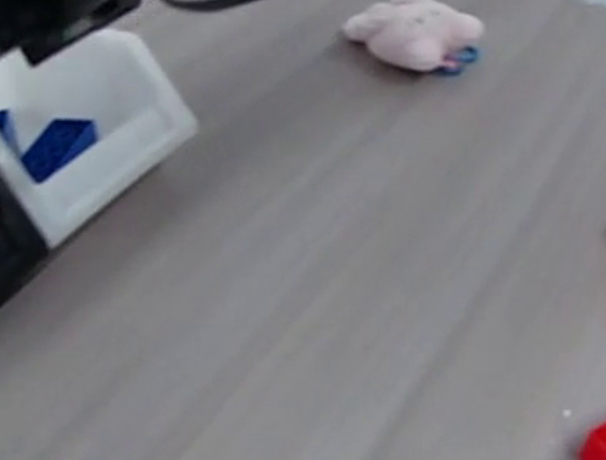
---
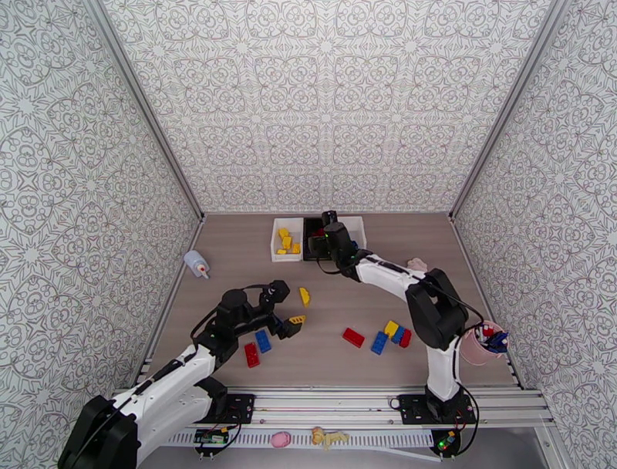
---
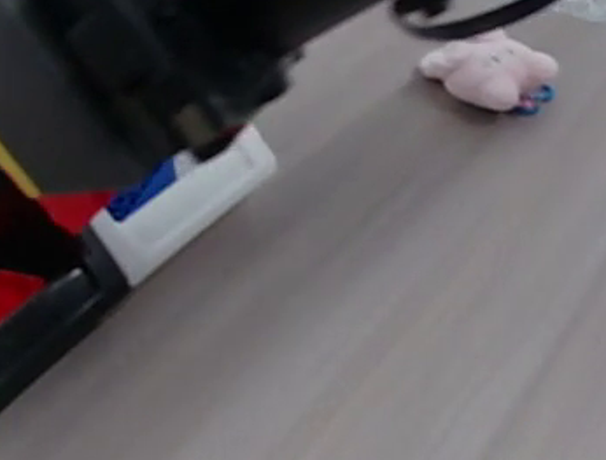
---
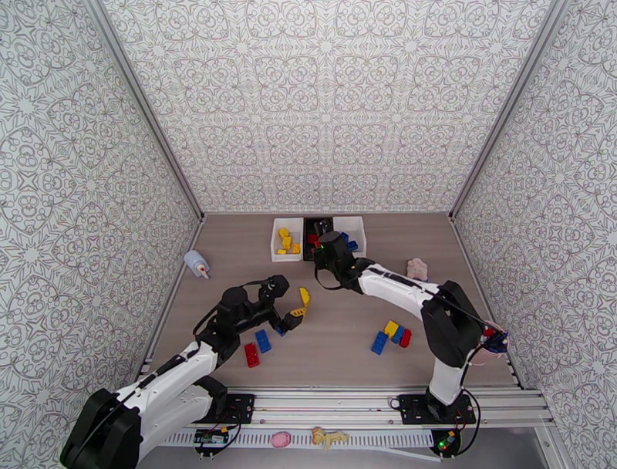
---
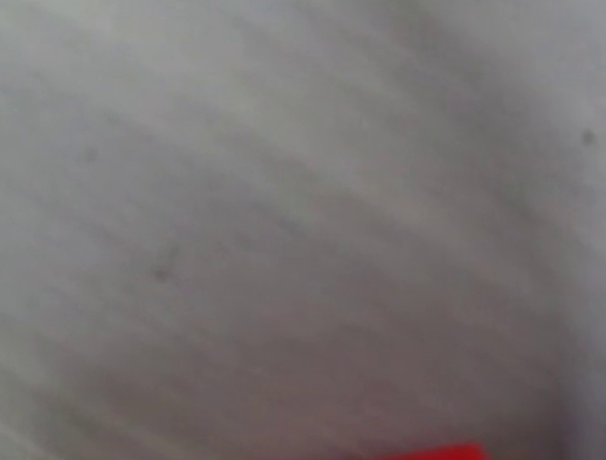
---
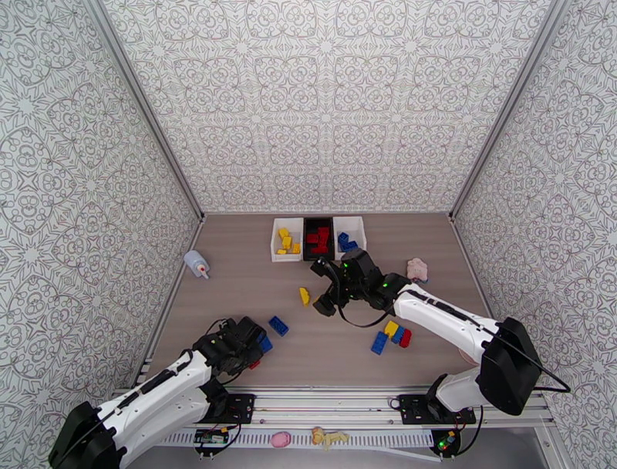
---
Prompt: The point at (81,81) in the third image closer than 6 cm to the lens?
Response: no

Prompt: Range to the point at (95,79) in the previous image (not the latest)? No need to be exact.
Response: 8 cm

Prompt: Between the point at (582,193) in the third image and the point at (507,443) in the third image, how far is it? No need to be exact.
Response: 20 cm

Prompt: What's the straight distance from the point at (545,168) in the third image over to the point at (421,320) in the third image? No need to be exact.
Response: 16 cm

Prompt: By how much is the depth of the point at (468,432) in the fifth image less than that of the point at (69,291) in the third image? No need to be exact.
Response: 25 cm

